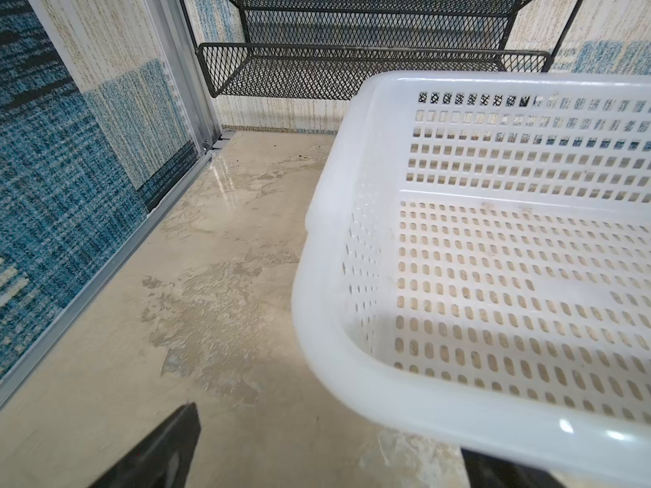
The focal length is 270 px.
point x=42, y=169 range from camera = 0.25 metres
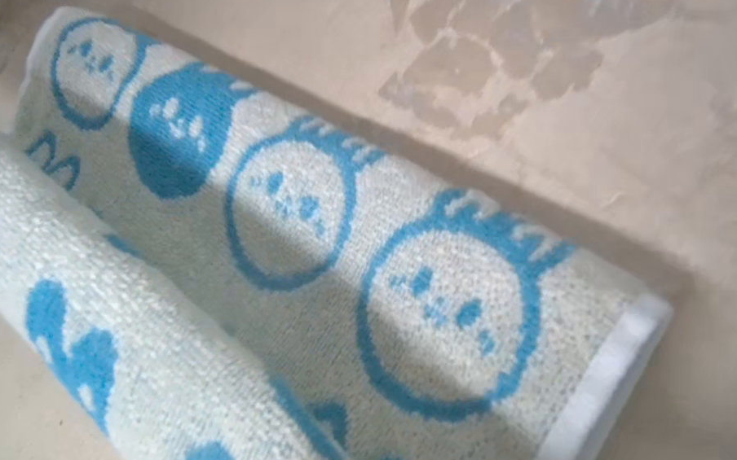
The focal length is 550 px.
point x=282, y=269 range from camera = 0.17 metres
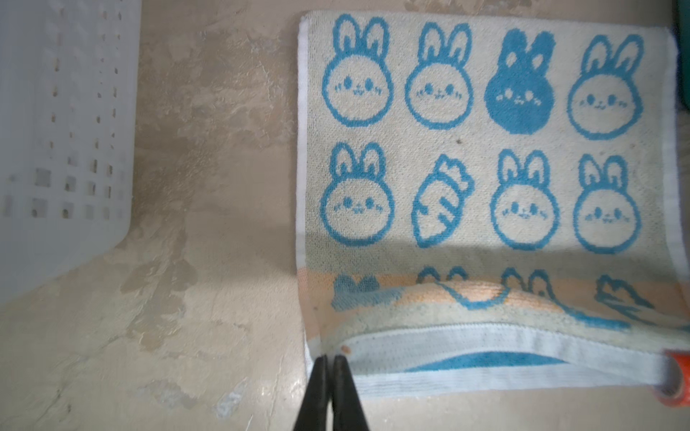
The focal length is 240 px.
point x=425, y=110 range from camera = 0.17 metres
